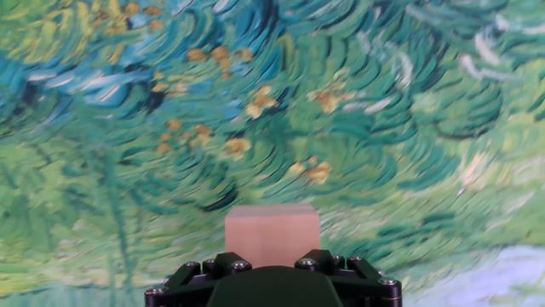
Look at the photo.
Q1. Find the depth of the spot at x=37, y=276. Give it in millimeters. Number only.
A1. 349

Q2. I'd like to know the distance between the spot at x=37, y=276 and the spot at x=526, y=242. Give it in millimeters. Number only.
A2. 463

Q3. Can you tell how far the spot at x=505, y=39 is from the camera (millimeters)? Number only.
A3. 360

